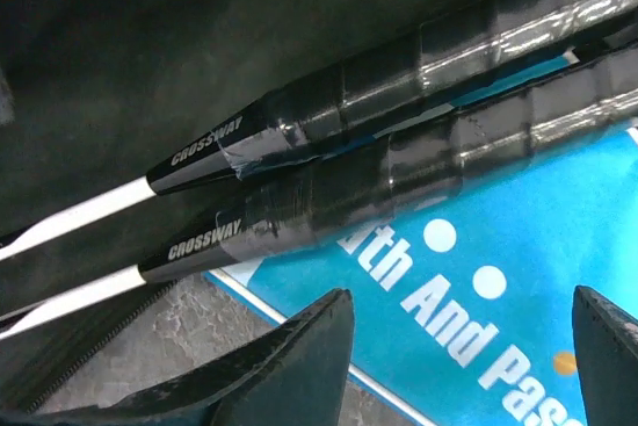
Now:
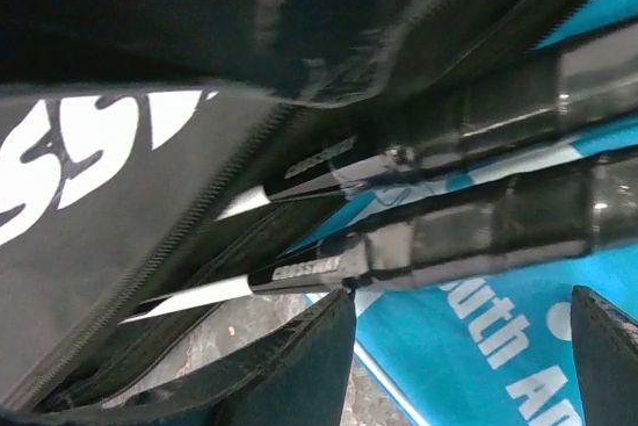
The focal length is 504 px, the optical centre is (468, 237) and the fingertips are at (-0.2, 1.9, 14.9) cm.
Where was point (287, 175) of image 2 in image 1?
[173, 162]
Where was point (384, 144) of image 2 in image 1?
[270, 119]
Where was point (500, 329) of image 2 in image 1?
[386, 255]
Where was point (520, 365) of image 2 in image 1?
[408, 281]
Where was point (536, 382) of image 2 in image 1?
[424, 293]
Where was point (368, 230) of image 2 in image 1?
[267, 193]
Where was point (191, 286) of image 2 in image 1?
[65, 290]
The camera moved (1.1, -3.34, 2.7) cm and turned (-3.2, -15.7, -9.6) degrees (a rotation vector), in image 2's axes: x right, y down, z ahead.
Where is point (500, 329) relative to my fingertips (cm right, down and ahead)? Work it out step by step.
Same point in image 1: (386, 255)
Lens distortion: small
Corrected for the turn = (386, 255) rotated by (3.2, 15.7, 9.6) degrees = (525, 225)
Shift in y = 225 - 329 = -104 px
Pixels from centre = 225 - 237 = -12 px
Depth = (focal length · move down - pixels from centre · move ahead) / shift = (504 · (-3.34) - (-12) · 2.7) / (-104) = (-1683.36 - (-32.4)) / (-104) = -1650.96 / (-104) = 15.9 cm
Right of the camera = (x - centre x) · depth / focal length = (500 - 468) · 15.9 / 504 = 1.0 cm
Down from the camera = (y - centre y) · depth / focal length = (329 - 237) · 15.9 / 504 = 2.9 cm
Offset = (right, down, depth) - fingertips = (1.0, 2.9, 15.9) - (-0.2, 1.9, 14.9) = (1.2, 1.0, 1.0) cm
If I closed now, would that point be between the fingertips? maybe
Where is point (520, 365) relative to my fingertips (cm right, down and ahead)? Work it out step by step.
Same point in image 1: (408, 281)
Lens distortion: small
Corrected for the turn = (408, 281) rotated by (3.2, 15.7, 9.6) degrees = (542, 254)
Shift in y = 254 - 365 = -111 px
Pixels from centre = 254 - 237 = 17 px
Depth = (focal length · move down - pixels from centre · move ahead) / shift = (504 · (-3.34) - 17 · 2.7) / (-111) = (-1683.36 - 45.9) / (-111) = -1729.26 / (-111) = 15.6 cm
Right of the camera = (x - centre x) · depth / focal length = (520 - 468) · 15.6 / 504 = 1.6 cm
Down from the camera = (y - centre y) · depth / focal length = (365 - 237) · 15.6 / 504 = 4.0 cm
Offset = (right, down, depth) - fingertips = (1.6, 4.0, 15.6) - (-0.2, 1.9, 14.9) = (1.8, 2.1, 0.7) cm
If I closed now, would that point be between the fingertips? no
